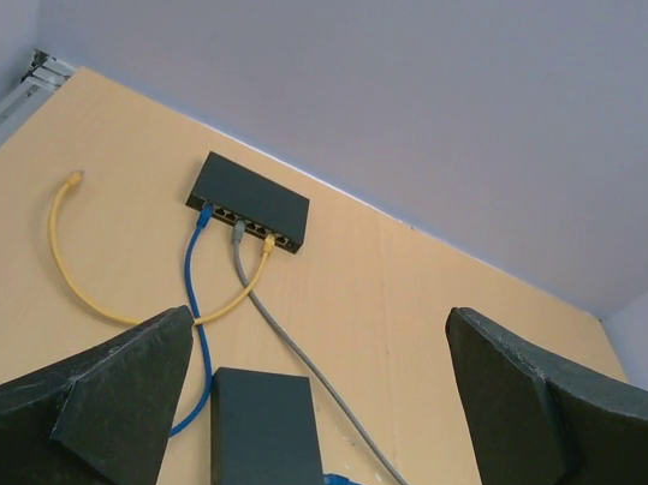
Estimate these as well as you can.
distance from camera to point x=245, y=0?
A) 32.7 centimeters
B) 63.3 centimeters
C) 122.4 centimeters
B
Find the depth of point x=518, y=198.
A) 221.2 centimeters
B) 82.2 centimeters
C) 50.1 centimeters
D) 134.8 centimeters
B
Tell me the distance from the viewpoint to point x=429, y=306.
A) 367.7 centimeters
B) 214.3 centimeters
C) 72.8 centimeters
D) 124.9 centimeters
C
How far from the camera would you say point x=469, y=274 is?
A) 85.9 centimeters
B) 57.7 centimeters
A
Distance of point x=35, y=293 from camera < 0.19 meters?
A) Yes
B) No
B
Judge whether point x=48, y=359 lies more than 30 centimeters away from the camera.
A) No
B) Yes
B
